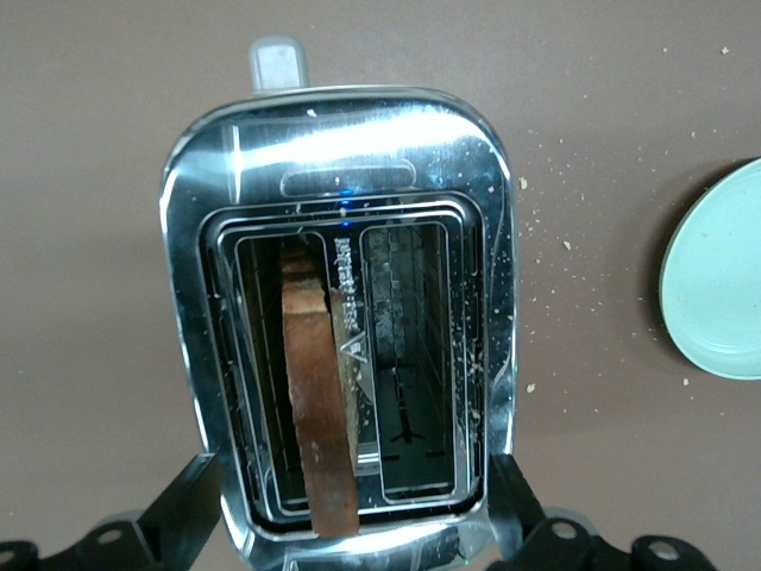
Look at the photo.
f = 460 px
<question>With respect to the camera, is the mint-green plate seen at (711, 267) moved farther or closer when it's brought to the toaster?</question>
<answer>closer</answer>
<question>In comparison with the toaster, is the mint-green plate seen at (711, 267) positioned left or right in the photo?</question>
<answer>right</answer>
